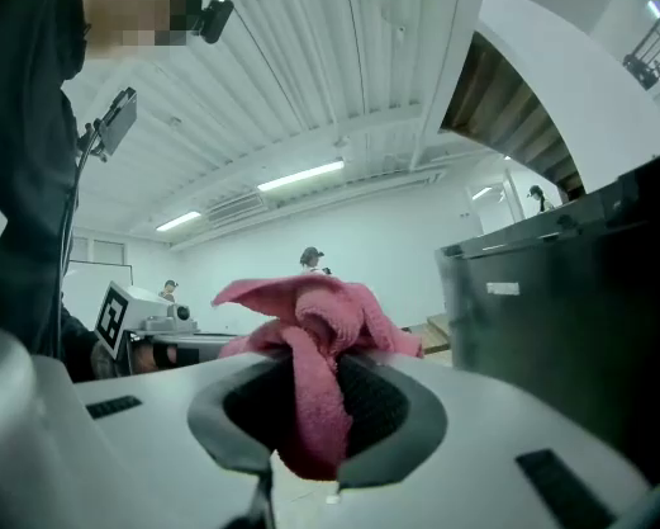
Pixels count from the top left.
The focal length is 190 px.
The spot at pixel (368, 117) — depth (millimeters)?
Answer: 1909 millimeters
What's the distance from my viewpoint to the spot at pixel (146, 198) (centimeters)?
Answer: 237.2 centimeters
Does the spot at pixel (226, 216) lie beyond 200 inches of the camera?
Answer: No
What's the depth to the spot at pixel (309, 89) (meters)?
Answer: 1.465 meters
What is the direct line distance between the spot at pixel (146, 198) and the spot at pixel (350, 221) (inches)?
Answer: 148.4 inches
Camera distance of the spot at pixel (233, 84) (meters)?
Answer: 1.185 meters
